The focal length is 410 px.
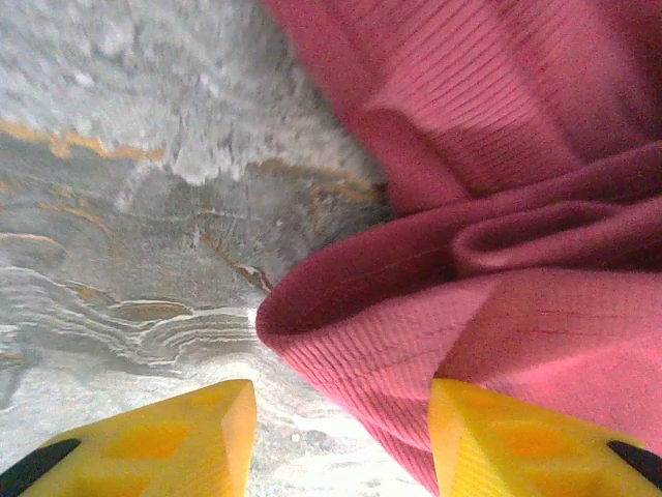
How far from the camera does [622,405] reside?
107 mm

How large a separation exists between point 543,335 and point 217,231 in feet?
0.240

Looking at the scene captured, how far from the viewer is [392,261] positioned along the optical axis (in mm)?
92

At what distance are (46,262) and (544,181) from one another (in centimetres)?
10.7

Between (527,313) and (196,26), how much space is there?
0.085 m

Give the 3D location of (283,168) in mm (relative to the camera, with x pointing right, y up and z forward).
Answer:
(-11, 17, 86)

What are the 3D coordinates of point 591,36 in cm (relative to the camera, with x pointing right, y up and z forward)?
(4.9, 4.1, 7.7)

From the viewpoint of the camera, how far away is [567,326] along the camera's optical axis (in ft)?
0.273

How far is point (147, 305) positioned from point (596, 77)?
10.8 cm

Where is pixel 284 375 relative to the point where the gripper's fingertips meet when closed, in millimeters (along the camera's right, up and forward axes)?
(-15, 1, 15)

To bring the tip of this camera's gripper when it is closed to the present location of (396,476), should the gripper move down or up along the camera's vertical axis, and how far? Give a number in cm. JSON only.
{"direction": "down", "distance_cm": 4.1}

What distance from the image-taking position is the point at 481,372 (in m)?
0.090

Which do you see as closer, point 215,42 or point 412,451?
point 215,42

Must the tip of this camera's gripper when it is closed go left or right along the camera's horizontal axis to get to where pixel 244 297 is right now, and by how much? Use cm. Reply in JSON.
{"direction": "left", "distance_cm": 2.3}

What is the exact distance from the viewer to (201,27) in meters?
0.073

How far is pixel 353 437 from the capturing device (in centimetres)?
12.3

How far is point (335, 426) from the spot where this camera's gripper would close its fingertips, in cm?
3.2

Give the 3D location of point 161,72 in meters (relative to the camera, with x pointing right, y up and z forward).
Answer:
(-0.032, 0.033, 0.075)

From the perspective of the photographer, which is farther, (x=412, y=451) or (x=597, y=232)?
(x=412, y=451)

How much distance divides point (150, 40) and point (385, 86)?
4.3cm

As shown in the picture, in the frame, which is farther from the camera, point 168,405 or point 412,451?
point 412,451

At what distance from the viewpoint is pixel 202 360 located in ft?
0.332

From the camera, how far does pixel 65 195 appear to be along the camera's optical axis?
0.079 m

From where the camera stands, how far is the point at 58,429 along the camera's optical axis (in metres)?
0.100

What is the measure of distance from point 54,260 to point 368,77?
7.4 cm
